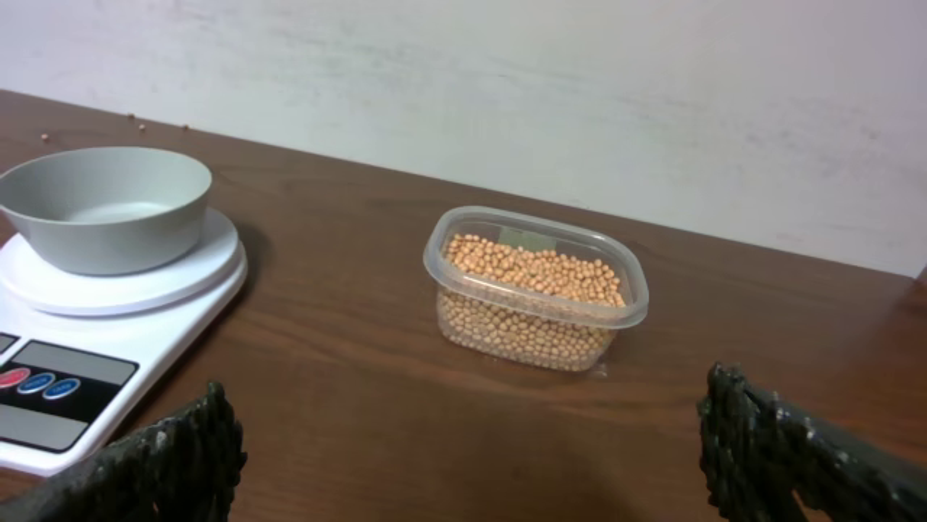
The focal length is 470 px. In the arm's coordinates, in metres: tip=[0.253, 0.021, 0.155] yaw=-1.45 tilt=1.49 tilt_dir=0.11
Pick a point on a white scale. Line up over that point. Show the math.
White scale: at (58, 367)
Where the gripper would land: below the image
Error right in the image ~ -0.203 m
Error up in the image ~ 0.126 m
Image right, in the arm's axes = (cos(yaw), sin(yaw)) = (cos(-1.45), sin(-1.45)) = (0.121, -0.993)
Image up, in the arm's axes = (-sin(yaw), cos(yaw)) = (0.993, 0.121)
Move = error right * image right + error up * image up = -0.203 * (0.121, -0.993) + 0.126 * (0.993, 0.121) = (0.101, 0.217) m
Target = tip + move = (0.253, 0.021) + (0.101, 0.217) = (0.354, 0.238) m
Distance to move = sqrt(0.101**2 + 0.217**2) = 0.239 m
Lined up to begin with (within 0.02 m)? 0.239 >= 0.02, so no
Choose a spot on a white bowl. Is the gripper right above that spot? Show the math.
White bowl: at (106, 206)
Where the gripper would land: below the image
Error right in the image ~ -0.255 m
Error up in the image ~ 0.257 m
Image right, in the arm's axes = (cos(yaw), sin(yaw)) = (cos(-1.45), sin(-1.45)) = (0.121, -0.993)
Image up, in the arm's axes = (-sin(yaw), cos(yaw)) = (0.993, 0.121)
Move = error right * image right + error up * image up = -0.255 * (0.121, -0.993) + 0.257 * (0.993, 0.121) = (0.224, 0.284) m
Target = tip + move = (0.253, 0.021) + (0.224, 0.284) = (0.477, 0.305) m
Distance to move = sqrt(0.224**2 + 0.284**2) = 0.362 m
Lined up (within 0.02 m)? 0.362 >= 0.02, so no
